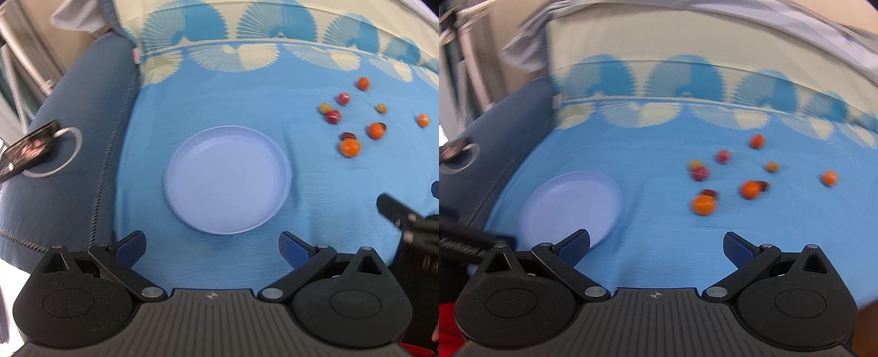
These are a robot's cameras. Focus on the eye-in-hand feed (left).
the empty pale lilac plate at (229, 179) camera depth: 33.0 cm
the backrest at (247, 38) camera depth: 50.3 cm
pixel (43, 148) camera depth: 21.3 cm
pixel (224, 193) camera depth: 31.9 cm
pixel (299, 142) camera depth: 34.9 cm
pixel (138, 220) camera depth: 31.4 cm
